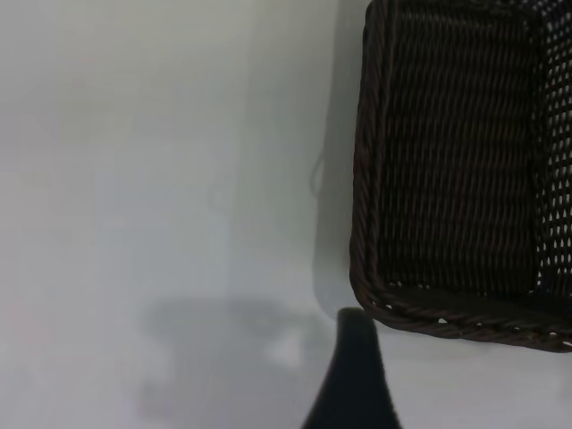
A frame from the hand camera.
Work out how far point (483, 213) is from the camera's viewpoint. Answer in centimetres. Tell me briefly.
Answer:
The camera sees point (483, 213) at a depth of 42.3 centimetres.
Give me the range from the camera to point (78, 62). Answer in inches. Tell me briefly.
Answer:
From the viewpoint of this photo, point (78, 62) is 17.2 inches away.
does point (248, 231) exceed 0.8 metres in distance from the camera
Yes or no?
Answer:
no
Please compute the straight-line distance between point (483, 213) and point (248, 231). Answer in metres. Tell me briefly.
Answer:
Measured point to point, point (483, 213) and point (248, 231) are 0.182 metres apart.
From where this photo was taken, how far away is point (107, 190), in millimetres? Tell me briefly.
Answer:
Along the camera's viewing axis, point (107, 190) is 415 millimetres out.
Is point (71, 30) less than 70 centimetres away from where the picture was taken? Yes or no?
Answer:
yes
